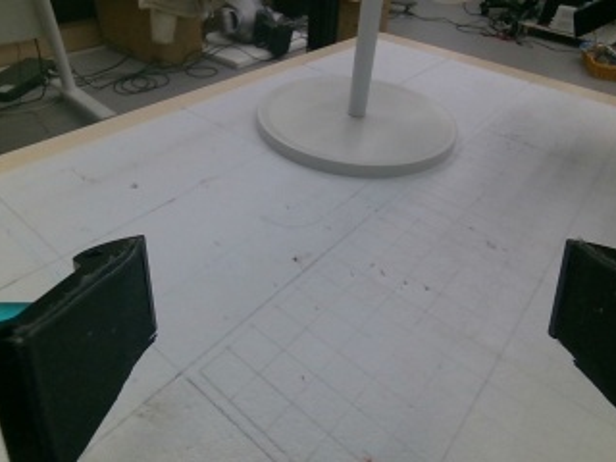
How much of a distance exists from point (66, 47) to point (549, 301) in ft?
9.019

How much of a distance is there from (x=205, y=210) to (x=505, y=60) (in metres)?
2.884

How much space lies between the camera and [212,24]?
254.0 cm

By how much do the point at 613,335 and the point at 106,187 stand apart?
0.350 metres

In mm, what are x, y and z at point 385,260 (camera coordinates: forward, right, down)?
(293, 55, 21)

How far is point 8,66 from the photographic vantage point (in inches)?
83.87

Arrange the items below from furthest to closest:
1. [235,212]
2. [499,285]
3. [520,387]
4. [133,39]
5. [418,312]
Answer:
[133,39]
[235,212]
[499,285]
[418,312]
[520,387]

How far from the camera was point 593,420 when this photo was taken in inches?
8.35

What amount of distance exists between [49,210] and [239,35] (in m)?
2.487

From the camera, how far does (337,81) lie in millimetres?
507

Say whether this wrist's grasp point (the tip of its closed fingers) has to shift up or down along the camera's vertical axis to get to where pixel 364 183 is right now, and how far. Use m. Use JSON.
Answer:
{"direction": "up", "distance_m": 0.049}

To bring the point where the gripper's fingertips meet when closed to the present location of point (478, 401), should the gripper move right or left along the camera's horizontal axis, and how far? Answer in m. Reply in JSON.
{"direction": "right", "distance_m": 0.079}

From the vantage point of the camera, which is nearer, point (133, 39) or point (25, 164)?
point (25, 164)

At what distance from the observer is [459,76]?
1.915ft

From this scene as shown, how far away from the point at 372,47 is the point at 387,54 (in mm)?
269

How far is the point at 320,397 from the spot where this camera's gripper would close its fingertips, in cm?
12.8

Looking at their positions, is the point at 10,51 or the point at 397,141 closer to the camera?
the point at 397,141

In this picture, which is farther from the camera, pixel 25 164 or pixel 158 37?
pixel 158 37

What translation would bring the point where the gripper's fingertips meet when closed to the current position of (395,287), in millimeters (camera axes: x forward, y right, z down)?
(161, 47, 30)

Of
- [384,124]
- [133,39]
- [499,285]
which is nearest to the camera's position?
[499,285]

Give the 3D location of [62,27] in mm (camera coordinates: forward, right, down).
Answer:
(2250, -1327, -1099)

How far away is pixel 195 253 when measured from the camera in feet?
0.950

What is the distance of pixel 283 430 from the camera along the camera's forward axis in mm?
201

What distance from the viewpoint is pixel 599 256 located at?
0.081 m

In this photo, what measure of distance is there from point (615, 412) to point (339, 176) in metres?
0.250

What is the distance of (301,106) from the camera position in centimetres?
44.5

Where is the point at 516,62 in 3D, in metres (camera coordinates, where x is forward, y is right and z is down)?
(2.611, 1.318, -1.063)
